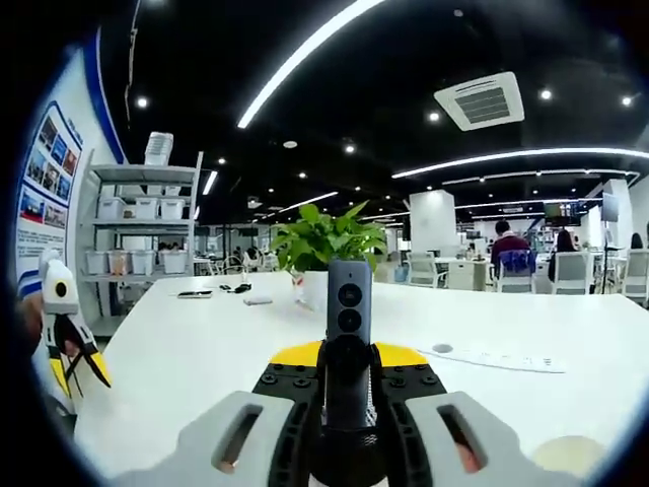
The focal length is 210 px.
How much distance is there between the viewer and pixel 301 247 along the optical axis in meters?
0.594

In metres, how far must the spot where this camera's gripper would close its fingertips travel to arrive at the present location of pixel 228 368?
0.283

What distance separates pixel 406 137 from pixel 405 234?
253.8cm

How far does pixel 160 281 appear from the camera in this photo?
0.997 metres

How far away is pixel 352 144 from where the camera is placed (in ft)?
11.181

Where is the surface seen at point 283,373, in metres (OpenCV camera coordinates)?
(-0.024, 0.052, 0.076)

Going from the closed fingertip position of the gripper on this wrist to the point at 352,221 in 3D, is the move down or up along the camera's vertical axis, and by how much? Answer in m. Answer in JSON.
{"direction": "up", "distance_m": 0.138}

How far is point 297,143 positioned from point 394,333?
3.611 meters

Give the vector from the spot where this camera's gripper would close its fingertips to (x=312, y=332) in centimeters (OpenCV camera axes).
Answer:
(-8.0, 14.2, 34.7)

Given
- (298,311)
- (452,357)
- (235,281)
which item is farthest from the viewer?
(235,281)

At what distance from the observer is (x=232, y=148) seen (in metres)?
3.239

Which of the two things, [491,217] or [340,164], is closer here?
[340,164]

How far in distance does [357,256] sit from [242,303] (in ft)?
1.481

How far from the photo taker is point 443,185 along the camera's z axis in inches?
191.65

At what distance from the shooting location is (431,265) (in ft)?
9.656

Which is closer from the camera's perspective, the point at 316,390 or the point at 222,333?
the point at 316,390

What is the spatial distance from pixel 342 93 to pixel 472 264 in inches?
110.34

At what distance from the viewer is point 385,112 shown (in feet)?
8.114

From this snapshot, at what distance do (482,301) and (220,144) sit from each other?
4096 millimetres

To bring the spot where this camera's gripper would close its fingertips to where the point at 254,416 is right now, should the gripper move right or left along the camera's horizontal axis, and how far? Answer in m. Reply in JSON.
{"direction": "left", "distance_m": 0.038}

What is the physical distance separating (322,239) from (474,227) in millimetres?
5702

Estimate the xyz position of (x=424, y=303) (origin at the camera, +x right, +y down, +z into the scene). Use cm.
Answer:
(28.5, 19.3, 69.0)

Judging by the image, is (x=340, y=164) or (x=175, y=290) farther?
(x=340, y=164)

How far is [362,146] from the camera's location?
135.85 inches

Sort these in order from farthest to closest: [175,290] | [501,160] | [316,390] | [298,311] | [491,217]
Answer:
[491,217], [501,160], [175,290], [298,311], [316,390]

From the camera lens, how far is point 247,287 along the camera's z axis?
97.3 cm

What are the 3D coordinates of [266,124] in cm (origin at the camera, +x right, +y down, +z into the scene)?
(-114.7, -186.9, 269.6)
